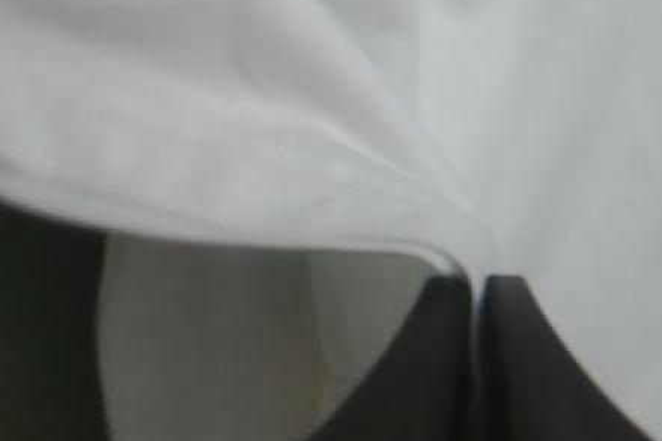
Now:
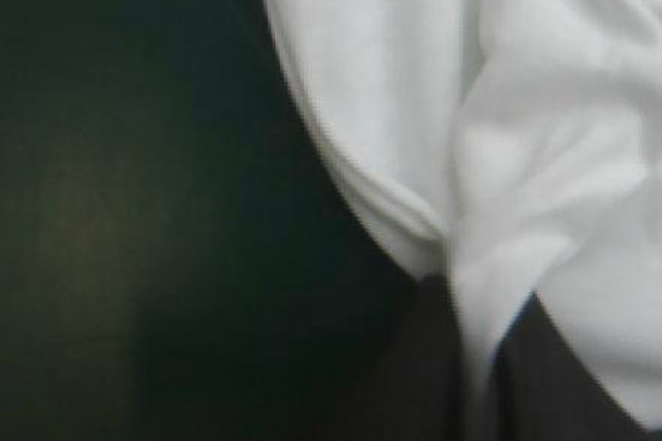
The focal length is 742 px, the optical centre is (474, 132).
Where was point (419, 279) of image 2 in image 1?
on the gripper
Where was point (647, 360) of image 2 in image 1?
out of view
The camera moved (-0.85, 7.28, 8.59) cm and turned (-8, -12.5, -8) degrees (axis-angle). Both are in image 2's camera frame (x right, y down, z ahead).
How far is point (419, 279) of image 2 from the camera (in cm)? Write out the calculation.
Same point in image 1: it moves with the camera, so can't triangulate
Depth by eye ≈ 11.3 cm
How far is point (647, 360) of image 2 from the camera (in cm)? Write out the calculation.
Same point in image 1: out of view, so can't triangulate
Depth by eye ≈ 11.3 cm
